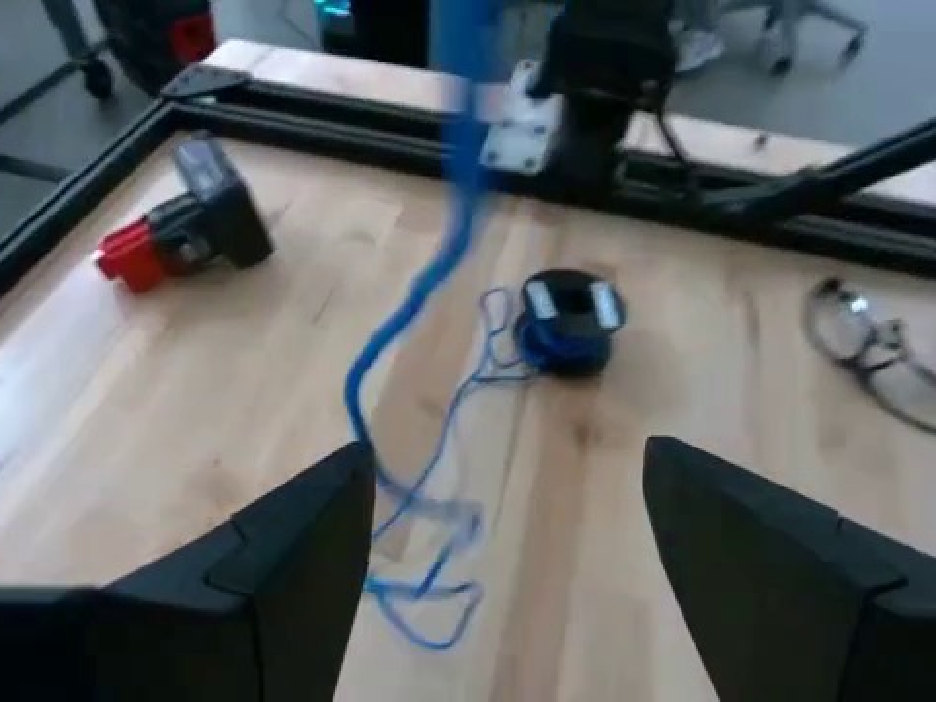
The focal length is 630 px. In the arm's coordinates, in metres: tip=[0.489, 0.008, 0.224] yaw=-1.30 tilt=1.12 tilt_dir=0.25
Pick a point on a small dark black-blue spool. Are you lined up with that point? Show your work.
Small dark black-blue spool: pixel (572, 328)
Where the gripper would land, going straight down: below the image
Error right in the image ≈ 0.073 m
Error up in the image ≈ 0.215 m
Image right, in the arm's axes = (cos(yaw), sin(yaw)) = (cos(-1.30), sin(-1.30)) = (0.267, -0.964)
Image up, in the arm's axes = (-sin(yaw), cos(yaw)) = (0.964, 0.267)
Move = error right × image right + error up × image up = 0.073 × (0.267, -0.964) + 0.215 × (0.964, 0.267) = (0.227, -0.013) m
Target = tip + move = (0.489, 0.008) + (0.227, -0.013) = (0.716, -0.005) m
Distance to move = √(0.227² + (-0.013)²) = 0.227 m
Lined up (within 0.02 m)? 0.227 ≥ 0.02, so no
